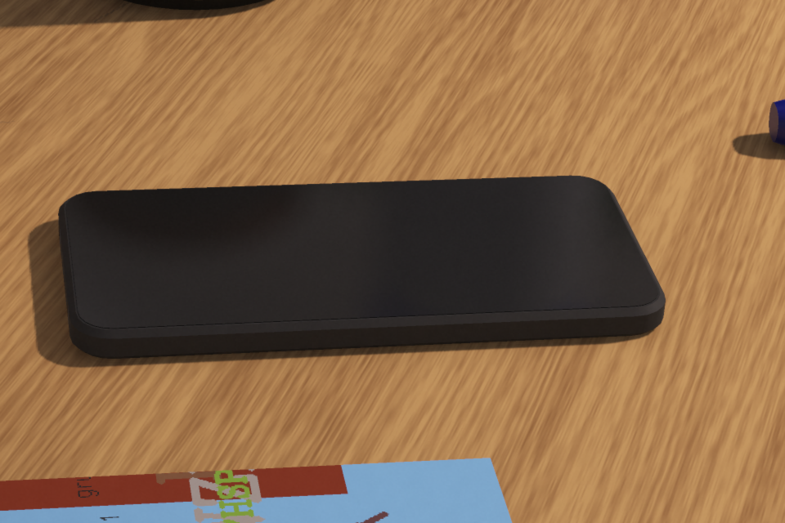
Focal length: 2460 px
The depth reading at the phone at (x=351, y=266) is 602mm.
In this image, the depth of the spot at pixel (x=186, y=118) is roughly 683mm.
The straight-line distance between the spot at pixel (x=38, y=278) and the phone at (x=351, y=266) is 77mm.
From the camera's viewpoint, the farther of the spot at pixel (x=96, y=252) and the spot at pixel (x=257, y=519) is the spot at pixel (x=96, y=252).
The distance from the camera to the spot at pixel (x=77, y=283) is 588mm.
